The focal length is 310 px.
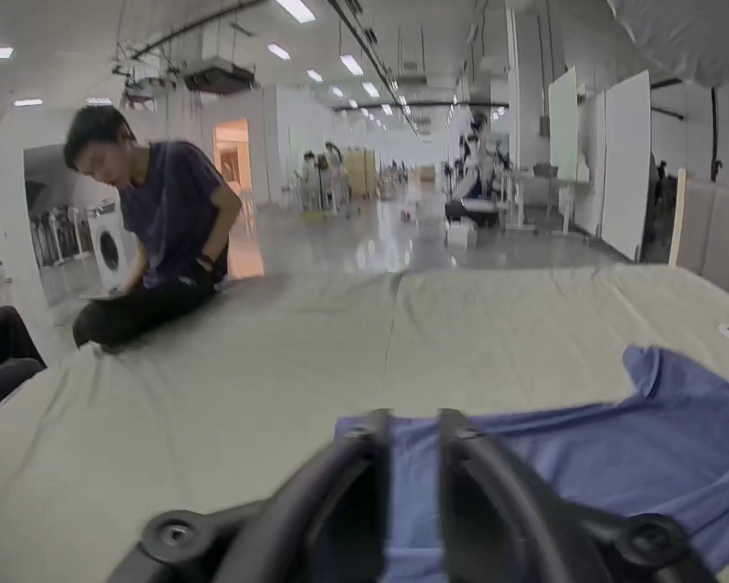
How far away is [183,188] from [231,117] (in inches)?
283.85

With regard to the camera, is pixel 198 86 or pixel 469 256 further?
pixel 198 86

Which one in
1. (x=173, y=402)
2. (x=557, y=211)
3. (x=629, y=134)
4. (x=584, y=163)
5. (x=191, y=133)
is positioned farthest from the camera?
(x=191, y=133)

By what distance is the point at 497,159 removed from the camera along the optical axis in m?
3.81

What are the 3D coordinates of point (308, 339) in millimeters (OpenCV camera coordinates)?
(-116, 99, 634)

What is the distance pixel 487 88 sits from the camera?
5755 millimetres

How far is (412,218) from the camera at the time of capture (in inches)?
184.12

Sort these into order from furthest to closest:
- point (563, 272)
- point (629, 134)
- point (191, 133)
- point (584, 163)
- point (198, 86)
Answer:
point (191, 133), point (198, 86), point (584, 163), point (629, 134), point (563, 272)

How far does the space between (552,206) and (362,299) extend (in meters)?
5.13

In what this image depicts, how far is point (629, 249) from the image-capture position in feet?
7.05

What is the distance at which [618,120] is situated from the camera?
6.691 ft

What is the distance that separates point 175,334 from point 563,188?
478.9 cm

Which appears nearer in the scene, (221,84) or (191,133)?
(221,84)

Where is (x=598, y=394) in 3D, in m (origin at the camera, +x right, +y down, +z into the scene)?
(0.354, 0.167, 0.370)

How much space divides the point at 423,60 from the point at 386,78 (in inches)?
40.34

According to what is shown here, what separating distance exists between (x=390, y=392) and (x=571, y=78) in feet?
14.04

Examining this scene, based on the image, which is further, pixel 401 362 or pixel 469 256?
pixel 469 256

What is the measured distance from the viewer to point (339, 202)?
20.262 feet

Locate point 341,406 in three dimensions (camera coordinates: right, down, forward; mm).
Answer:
(-38, 170, 443)

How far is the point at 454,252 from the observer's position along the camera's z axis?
9.669 ft

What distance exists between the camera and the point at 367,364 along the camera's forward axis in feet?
1.77

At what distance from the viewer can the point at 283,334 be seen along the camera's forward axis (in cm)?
66.1

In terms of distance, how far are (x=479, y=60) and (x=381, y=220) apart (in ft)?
15.37
